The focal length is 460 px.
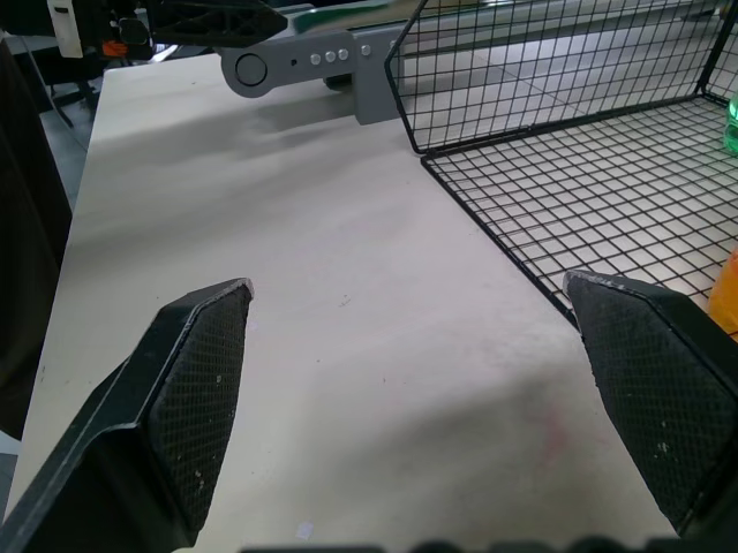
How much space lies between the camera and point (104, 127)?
16.53 inches

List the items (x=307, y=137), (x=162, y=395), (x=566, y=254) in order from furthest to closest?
(x=307, y=137) → (x=566, y=254) → (x=162, y=395)

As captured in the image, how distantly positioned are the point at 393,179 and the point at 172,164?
177 mm

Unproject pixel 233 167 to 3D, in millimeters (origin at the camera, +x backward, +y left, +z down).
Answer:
(-343, 98, -82)

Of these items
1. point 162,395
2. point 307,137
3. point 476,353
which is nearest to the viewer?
point 162,395

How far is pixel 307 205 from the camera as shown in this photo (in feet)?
0.969

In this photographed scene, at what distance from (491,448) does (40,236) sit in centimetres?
70.1

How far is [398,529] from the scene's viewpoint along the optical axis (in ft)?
0.460

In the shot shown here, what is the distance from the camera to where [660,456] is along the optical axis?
7.1cm

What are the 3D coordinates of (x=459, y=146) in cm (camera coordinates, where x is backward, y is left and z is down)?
(-34.6, -7.4, -9.9)

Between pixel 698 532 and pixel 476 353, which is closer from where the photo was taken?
pixel 698 532

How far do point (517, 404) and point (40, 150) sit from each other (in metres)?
0.746

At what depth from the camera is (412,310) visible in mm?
215

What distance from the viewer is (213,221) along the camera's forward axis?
0.286m

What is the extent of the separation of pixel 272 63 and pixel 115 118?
206 millimetres

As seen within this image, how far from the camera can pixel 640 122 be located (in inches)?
14.21

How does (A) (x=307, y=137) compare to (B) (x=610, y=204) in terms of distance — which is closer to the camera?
(B) (x=610, y=204)

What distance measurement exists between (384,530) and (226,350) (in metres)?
0.091

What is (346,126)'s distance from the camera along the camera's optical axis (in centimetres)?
38.7

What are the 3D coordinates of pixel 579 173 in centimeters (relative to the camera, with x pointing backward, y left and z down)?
(-30.8, -14.8, -7.0)

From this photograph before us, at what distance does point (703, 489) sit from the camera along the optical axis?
6.2 centimetres

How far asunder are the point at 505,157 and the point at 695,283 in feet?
0.493
